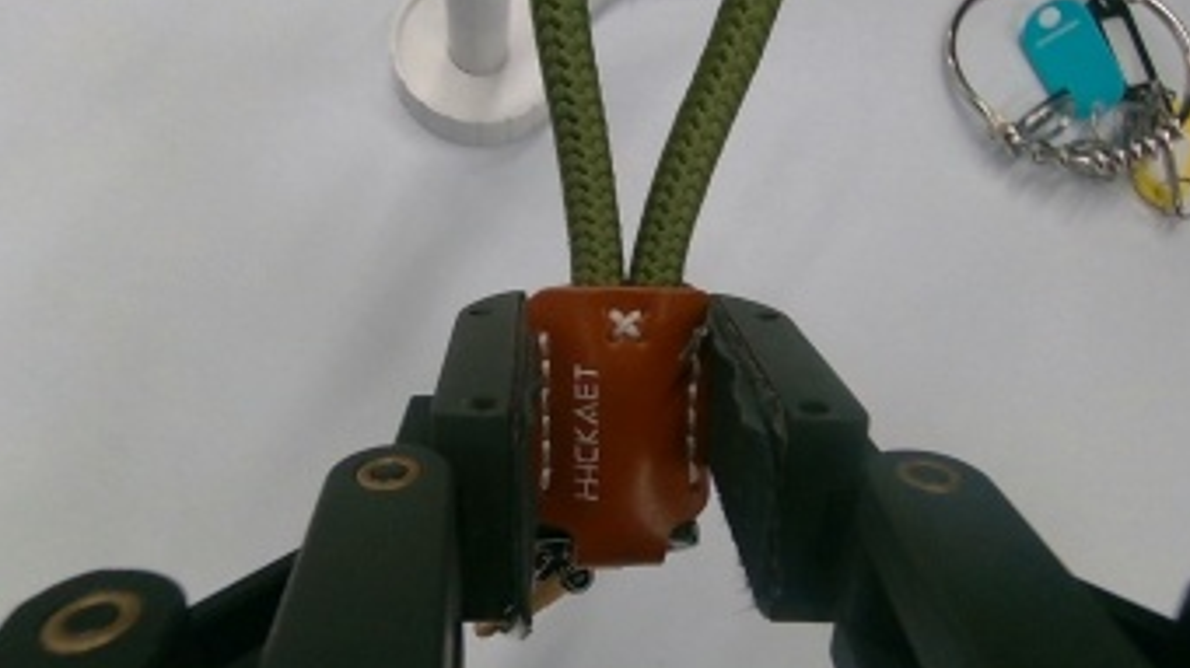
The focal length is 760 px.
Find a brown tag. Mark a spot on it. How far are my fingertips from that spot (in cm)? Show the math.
Where the fingertips would meet: pixel (604, 338), depth: about 10.8 cm
Brown tag: pixel (617, 334), depth: about 9.6 cm
Ahead = object depth - fingertip depth = 9.6 - 10.8 = -1.2 cm
Right of the fingertips: about 0.1 cm
Down from the fingertips: about 0.0 cm
Distance = sqrt(ahead^2 + right^2 + down^2) = sqrt((-1.2)^2 + 0.1^2 + 0.0^2) = 1.2 cm
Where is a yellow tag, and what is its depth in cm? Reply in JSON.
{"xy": [1170, 187], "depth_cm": 28.0}
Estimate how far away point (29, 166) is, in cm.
24.1
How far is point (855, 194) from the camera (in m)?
0.274
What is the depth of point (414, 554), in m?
0.064
